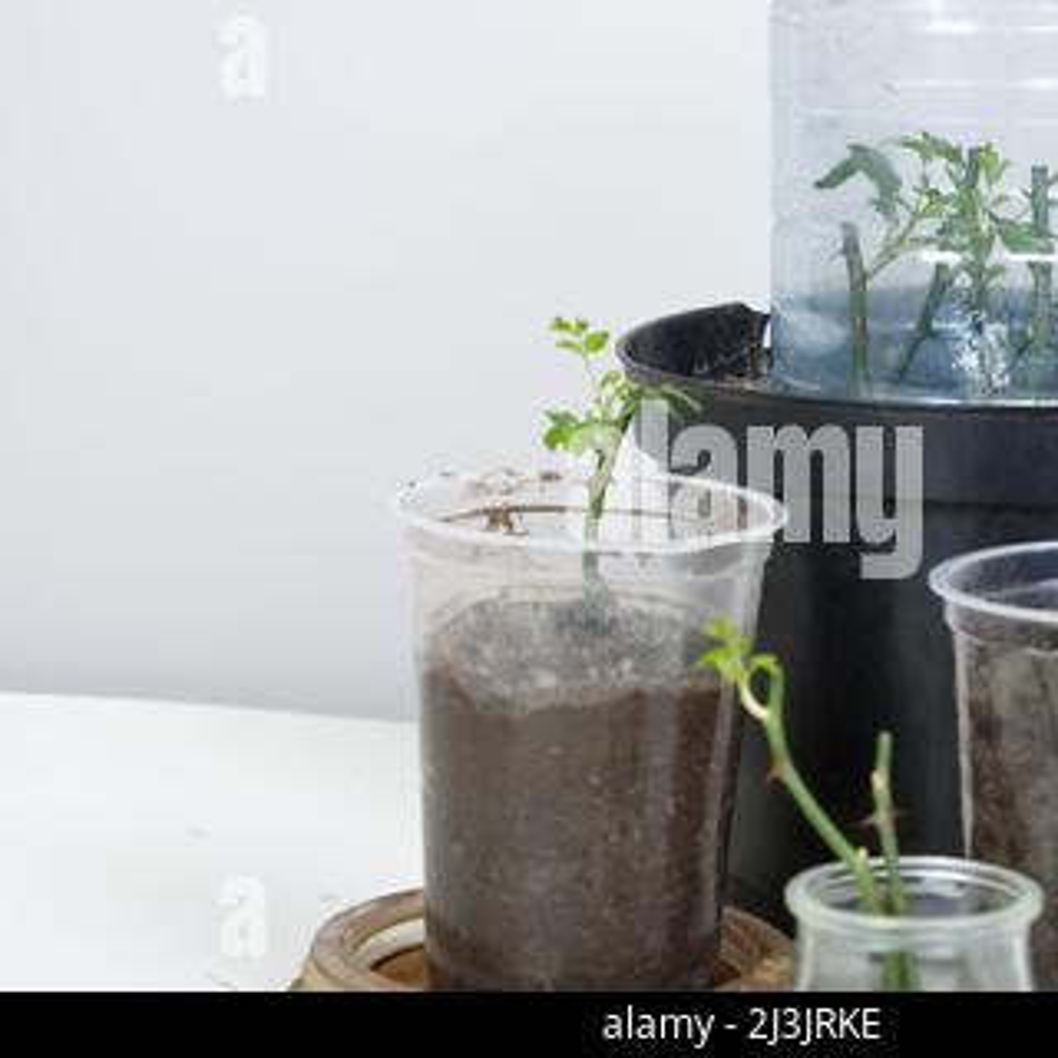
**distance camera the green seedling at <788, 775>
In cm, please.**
97.8cm.

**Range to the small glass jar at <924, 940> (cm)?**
96.7cm.

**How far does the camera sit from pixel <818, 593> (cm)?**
114.8cm.

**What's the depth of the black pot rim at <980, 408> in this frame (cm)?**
110.8cm.

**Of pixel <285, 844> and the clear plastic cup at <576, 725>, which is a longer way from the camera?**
Pixel <285, 844>.

